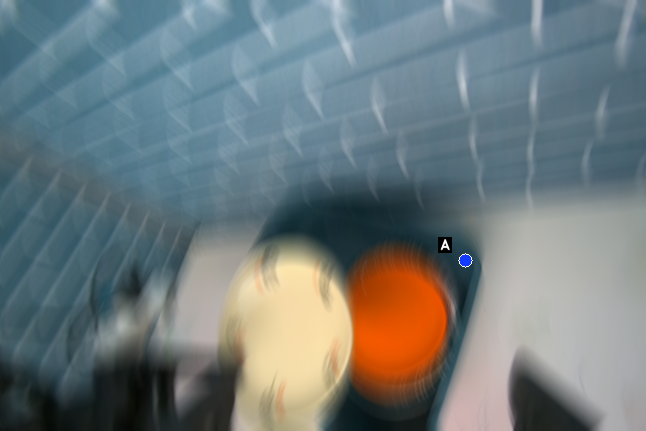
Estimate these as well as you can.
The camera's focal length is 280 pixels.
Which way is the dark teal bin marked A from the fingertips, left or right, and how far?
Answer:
My estimate is 4.8in right.
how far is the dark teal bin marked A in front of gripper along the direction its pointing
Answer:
About 9.0in along the axis.
